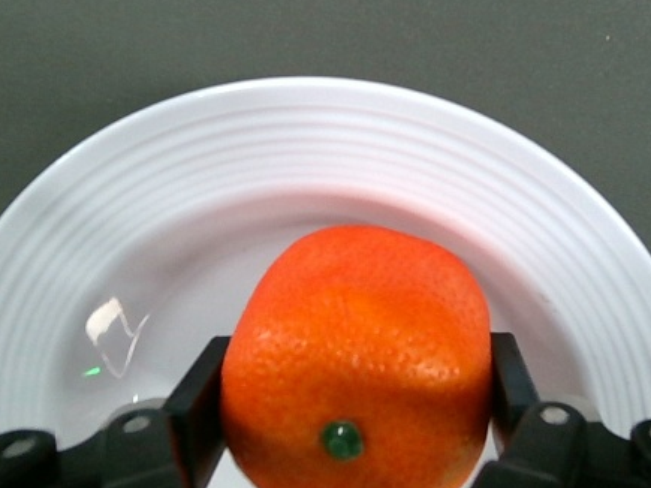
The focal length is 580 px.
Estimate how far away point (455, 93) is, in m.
0.177
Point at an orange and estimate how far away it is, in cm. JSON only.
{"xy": [355, 391], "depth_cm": 12.1}
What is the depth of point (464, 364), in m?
0.129
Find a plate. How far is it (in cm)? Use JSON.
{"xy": [129, 256], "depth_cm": 16.6}
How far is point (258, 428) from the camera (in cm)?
12.3
